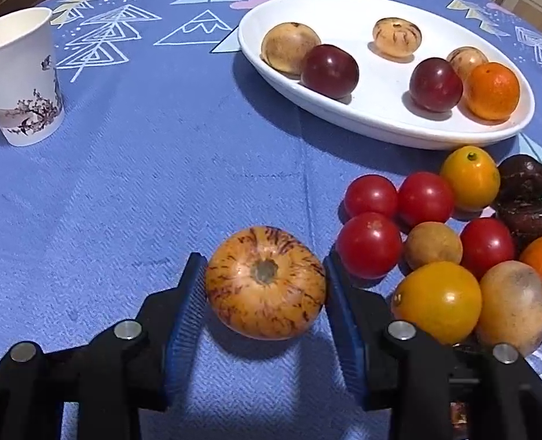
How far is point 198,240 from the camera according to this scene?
170mm

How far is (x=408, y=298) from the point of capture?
0.129 metres

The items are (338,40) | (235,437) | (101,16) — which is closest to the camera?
(235,437)

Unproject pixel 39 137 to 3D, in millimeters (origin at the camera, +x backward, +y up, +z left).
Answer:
(-208, 53, 163)

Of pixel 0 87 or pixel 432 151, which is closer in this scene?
pixel 0 87

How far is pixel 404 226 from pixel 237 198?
9.0 cm

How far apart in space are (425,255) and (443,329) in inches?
1.55

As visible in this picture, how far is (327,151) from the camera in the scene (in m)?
0.214

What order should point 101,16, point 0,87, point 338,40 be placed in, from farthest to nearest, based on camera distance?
point 101,16, point 338,40, point 0,87

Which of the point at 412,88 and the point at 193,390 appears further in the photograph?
the point at 412,88

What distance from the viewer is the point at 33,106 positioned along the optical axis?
189 millimetres

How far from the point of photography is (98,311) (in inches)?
5.64

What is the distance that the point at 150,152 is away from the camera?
20.6 cm

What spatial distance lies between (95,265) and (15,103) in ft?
0.411

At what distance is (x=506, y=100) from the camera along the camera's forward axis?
0.685 feet

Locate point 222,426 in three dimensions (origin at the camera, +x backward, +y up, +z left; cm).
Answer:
(-11.9, -8.0, 1.8)

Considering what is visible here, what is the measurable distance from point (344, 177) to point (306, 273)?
0.108 metres

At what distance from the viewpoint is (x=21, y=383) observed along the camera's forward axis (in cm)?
5.6

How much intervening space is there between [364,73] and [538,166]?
0.159 metres

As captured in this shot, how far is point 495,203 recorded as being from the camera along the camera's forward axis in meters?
0.183

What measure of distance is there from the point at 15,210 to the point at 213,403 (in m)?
0.154

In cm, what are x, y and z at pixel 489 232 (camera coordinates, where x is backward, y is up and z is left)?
(-15.0, -0.9, -10.6)

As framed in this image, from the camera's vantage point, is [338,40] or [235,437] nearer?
[235,437]
